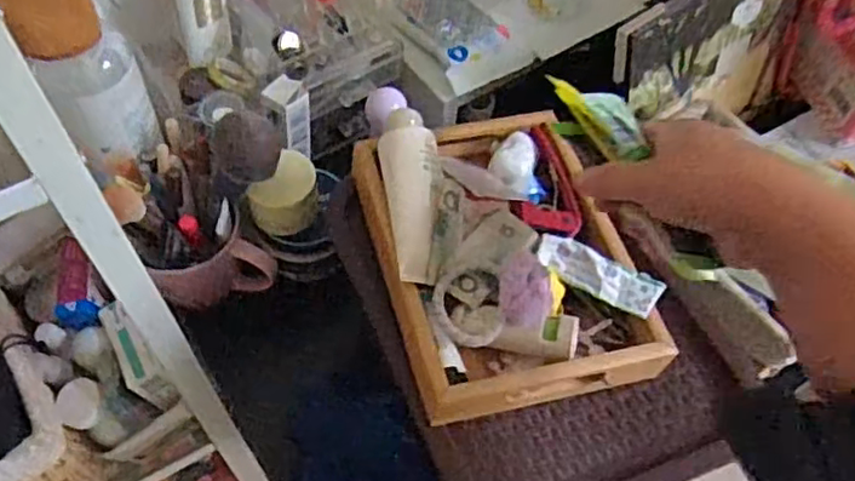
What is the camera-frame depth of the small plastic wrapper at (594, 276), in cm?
47.0
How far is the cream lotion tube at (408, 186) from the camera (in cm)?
48.3
